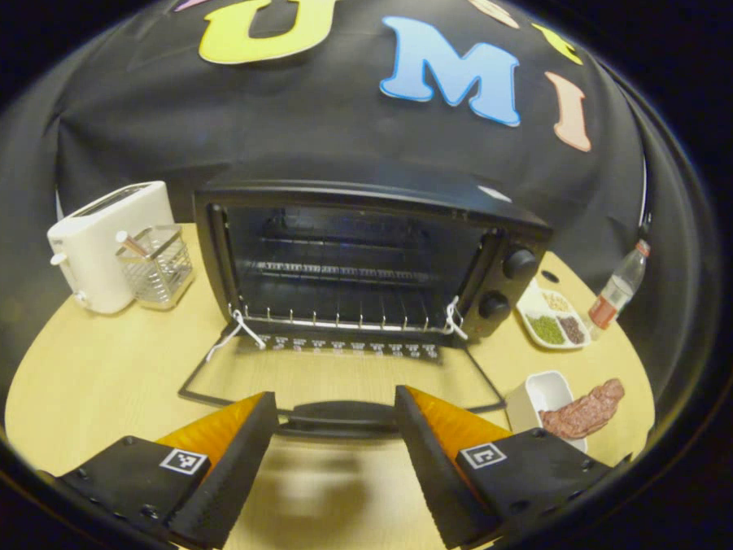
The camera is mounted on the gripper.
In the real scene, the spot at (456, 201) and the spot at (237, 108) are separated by 495mm, point to point.
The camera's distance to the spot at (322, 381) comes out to 263mm.
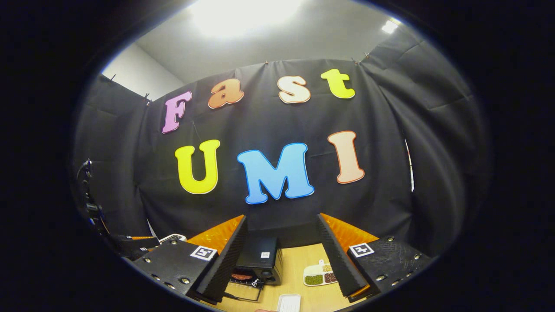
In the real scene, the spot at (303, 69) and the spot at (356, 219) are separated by 1115mm, point to point.
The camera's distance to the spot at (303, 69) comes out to 750mm.
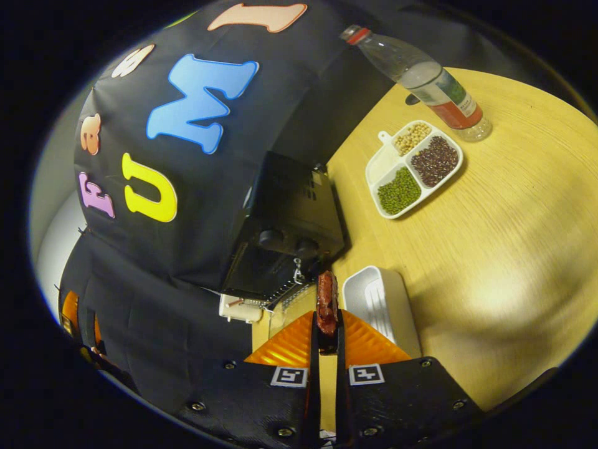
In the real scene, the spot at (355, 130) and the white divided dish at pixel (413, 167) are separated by 296mm, point to point.
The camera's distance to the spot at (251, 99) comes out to 426mm.
